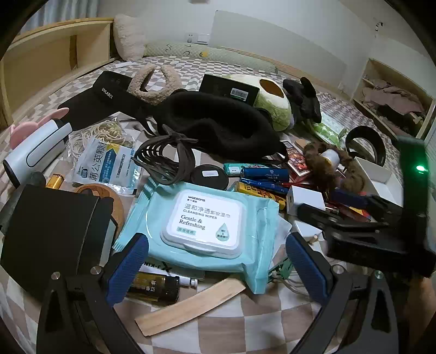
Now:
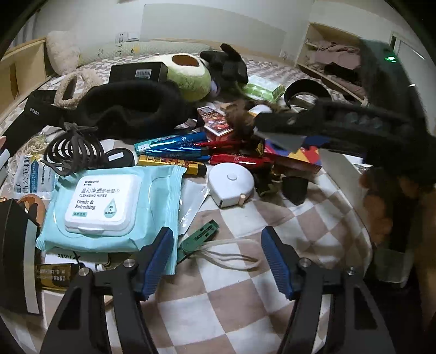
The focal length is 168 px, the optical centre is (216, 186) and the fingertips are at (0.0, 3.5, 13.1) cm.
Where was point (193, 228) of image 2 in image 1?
[278, 257]
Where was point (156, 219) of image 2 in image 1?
[258, 247]
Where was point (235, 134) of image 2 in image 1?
[311, 175]
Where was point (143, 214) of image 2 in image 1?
[251, 242]
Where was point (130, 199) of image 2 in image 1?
[241, 227]
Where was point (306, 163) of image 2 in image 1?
[360, 215]
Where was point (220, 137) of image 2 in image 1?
[299, 177]
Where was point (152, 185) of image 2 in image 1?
[257, 216]
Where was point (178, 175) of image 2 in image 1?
[275, 210]
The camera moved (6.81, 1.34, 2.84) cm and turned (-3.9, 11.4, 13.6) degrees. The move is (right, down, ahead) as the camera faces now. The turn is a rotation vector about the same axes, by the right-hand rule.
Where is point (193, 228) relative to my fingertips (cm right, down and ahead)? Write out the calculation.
Match in image 1: (278, 257)
Lens distortion: too large to triangulate
Estimated depth ~ 14.9 cm
Right of the camera = (x - centre x) * depth / focal length = (193 - 216) * 14.9 / 168 = -2.0 cm
Down from the camera = (y - centre y) * depth / focal length = (228 - 186) * 14.9 / 168 = 3.7 cm
Offset = (right, down, depth) - fingertips = (-2.0, 3.7, 14.9) - (0.0, 3.5, 13.1) = (-2.0, 0.2, 1.8) cm
Between the fingers? no
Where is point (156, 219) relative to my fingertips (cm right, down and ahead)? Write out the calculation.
Match in image 1: (258, 247)
Lens distortion: too large to triangulate
Estimated depth ~ 12.2 cm
Right of the camera ~ -4.6 cm
Down from the camera ~ 2.5 cm
Offset = (right, down, depth) - fingertips = (-4.6, 2.5, 12.2) - (0.0, 3.5, 13.1) = (-4.6, -1.0, -0.9) cm
Between the fingers? maybe
